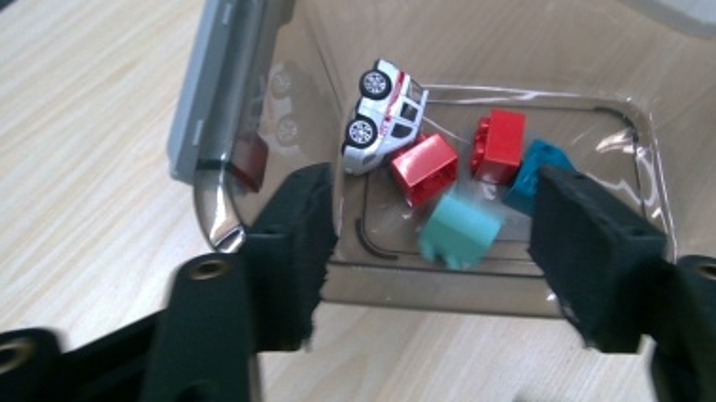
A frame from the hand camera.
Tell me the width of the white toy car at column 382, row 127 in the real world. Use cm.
3.5 cm.
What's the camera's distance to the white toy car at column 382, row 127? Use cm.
21.8 cm.
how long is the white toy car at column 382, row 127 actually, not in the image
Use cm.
5.7 cm.
